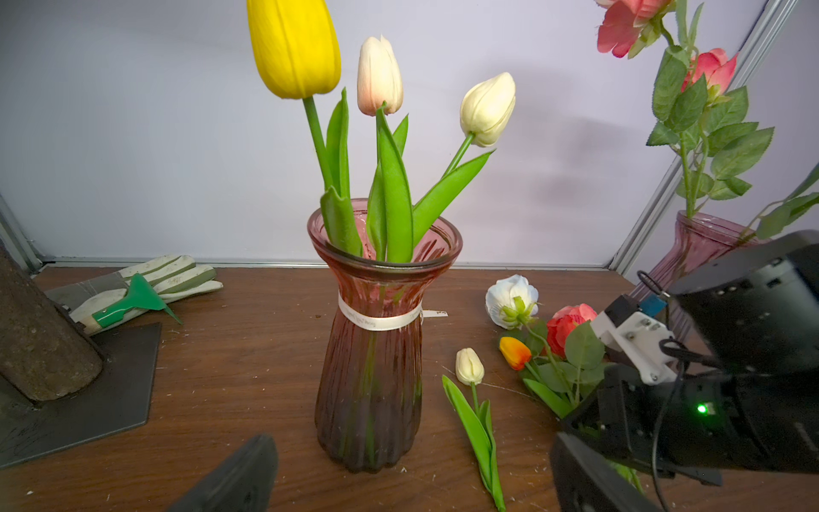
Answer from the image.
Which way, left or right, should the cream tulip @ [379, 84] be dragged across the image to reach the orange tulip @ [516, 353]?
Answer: right
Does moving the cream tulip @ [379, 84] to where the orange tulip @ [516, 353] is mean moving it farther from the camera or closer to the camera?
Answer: farther
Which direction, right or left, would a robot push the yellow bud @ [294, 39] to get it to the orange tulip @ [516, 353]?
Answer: right
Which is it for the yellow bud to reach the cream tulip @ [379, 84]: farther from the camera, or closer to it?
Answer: farther
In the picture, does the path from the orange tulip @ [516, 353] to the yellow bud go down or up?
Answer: up
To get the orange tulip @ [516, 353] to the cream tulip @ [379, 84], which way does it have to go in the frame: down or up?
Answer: up
